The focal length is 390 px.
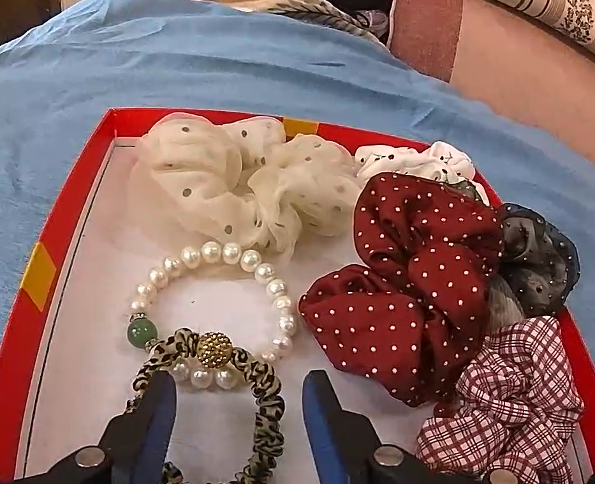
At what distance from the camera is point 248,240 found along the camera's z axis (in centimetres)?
17.6

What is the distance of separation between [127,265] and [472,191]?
17.5 centimetres

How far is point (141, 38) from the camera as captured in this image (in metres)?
0.424

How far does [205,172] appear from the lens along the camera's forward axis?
18.0cm

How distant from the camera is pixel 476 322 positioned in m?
0.133

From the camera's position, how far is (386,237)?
0.516ft

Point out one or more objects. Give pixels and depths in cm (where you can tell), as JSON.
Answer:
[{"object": "red-rimmed tray", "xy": [8, 383], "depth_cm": 9.9}, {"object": "pearl bracelet", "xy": [219, 255]}, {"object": "leopard-print hair tie", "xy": [270, 415]}, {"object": "striped cushion", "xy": [563, 0]}]

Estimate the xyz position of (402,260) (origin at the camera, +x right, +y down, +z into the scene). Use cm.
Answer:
(4.2, 0.7, 15.2)

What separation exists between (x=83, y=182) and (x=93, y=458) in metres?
0.158

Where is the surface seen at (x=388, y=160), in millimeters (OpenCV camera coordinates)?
(54, -48, 224)

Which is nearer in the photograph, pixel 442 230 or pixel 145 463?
pixel 145 463

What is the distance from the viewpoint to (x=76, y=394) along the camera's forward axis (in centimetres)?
12.1

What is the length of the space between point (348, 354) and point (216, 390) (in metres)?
0.051

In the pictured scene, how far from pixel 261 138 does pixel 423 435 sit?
6.63 inches

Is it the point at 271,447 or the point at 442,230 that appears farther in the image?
the point at 442,230

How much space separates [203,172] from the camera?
7.05 inches

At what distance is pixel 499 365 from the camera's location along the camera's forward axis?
5.20 inches

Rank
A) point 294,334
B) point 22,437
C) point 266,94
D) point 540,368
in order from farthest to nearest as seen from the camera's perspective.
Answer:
point 266,94 → point 294,334 → point 540,368 → point 22,437
